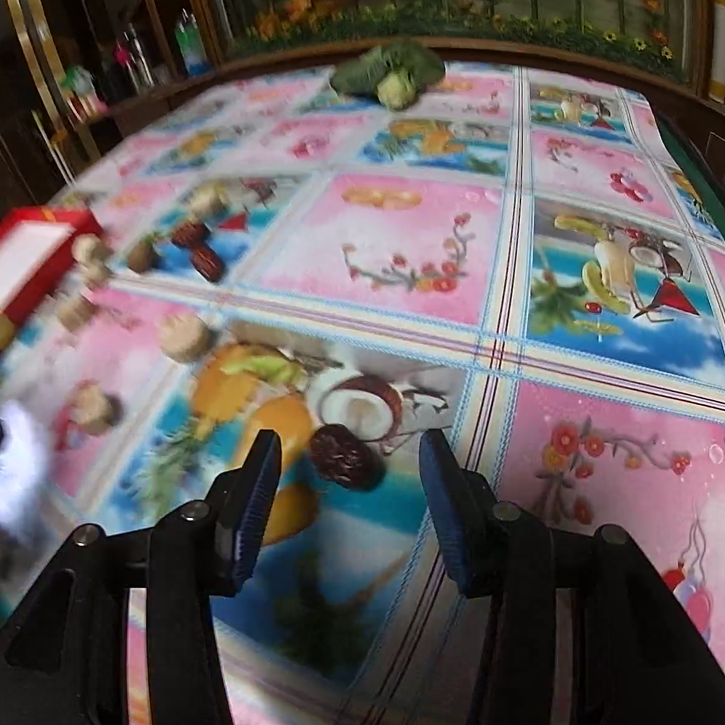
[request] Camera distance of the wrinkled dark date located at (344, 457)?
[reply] 125 mm or so.
